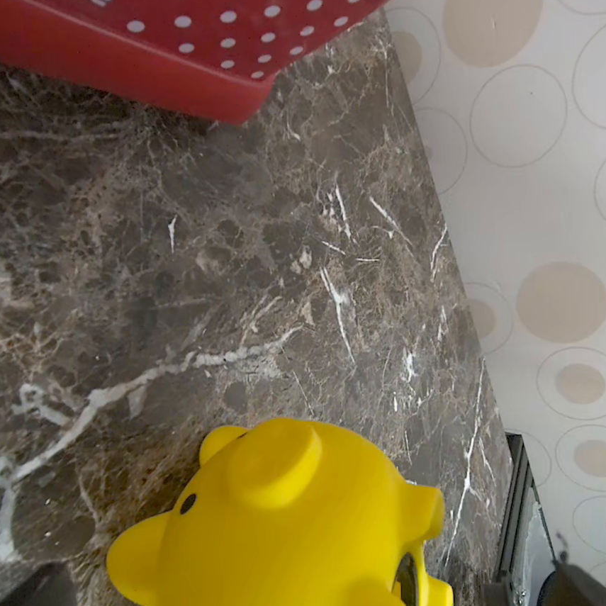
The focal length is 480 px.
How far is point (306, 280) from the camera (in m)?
0.318
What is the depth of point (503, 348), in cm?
67.4
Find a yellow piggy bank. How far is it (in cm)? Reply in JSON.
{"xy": [294, 592], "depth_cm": 13.7}
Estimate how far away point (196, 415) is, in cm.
22.7
